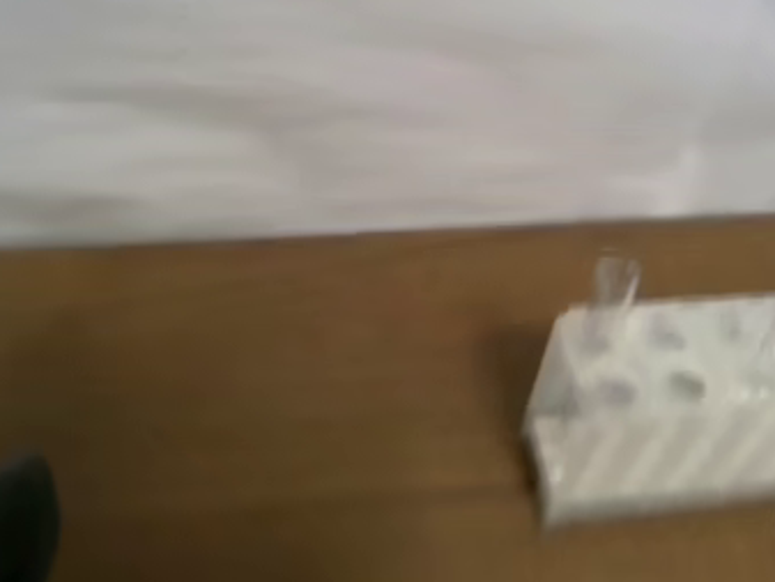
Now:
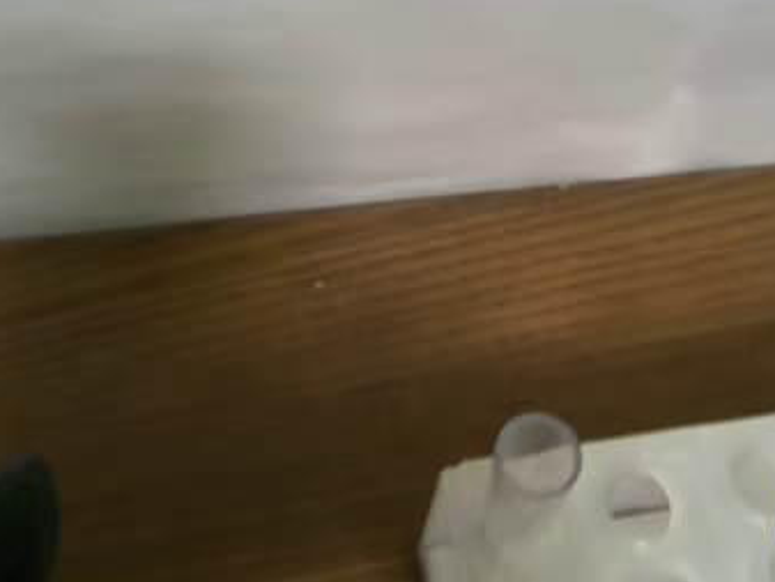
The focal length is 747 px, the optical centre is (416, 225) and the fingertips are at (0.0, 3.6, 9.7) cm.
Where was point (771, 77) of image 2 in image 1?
[748, 145]
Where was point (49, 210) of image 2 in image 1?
[270, 219]
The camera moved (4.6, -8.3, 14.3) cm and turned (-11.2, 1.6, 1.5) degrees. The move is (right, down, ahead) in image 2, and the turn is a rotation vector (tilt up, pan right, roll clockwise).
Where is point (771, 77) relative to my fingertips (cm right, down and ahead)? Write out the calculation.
Match in image 1: (748, 145)
Lens distortion: small
With the camera's turn undone = (748, 145) rotated by (11.2, -1.6, -1.5) degrees = (732, -15)
Disparity in y = -15 - 77 = -92 px
Pixels from centre = -15 - 225 = -240 px
Depth = (focal length × move down - pixels from centre × move ahead) / disparity = (747 × (-8.3) - (-240) × 14.3) / (-92) = (-6200.1 - (-3432)) / (-92) = -2768.1 / (-92) = 30.1 cm
Right of the camera = (x - centre x) × depth / focal length = (771 - 416) × 30.1 / 747 = 14.3 cm
Down from the camera = (y - centre y) × depth / focal length = (77 - 225) × 30.1 / 747 = -6.0 cm
Offset = (right, down, depth) - fingertips = (14.3, -6.0, 30.1) - (0.0, 3.6, 9.7) = (14.3, -9.6, 20.4) cm
Is that point where the fingertips would close? no
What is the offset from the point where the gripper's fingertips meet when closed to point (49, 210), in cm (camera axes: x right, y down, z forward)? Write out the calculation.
Match in image 1: (270, 219)
Lens distortion: small
With the camera's turn undone = (270, 219) rotated by (11.2, -1.6, -1.5) degrees = (243, 75)
Disparity in x = 243 - 49 = 194 px
Pixels from centre = 243 - 416 = -173 px
Depth = (focal length × move right - pixels from centre × move ahead) / disparity = (747 × 4.6 - (-173) × 14.3) / 194 = (3436.2 - (-2473.9)) / 194 = 5910.1 / 194 = 30.5 cm
Right of the camera = (x - centre x) × depth / focal length = (49 - 416) × 30.5 / 747 = -15.0 cm
Down from the camera = (y - centre y) × depth / focal length = (210 - 225) × 30.5 / 747 = -0.6 cm
Offset = (right, down, depth) - fingertips = (-15.0, -0.6, 30.5) - (0.0, 3.6, 9.7) = (-15.0, -4.2, 20.8) cm
Is that point where the fingertips would close? no
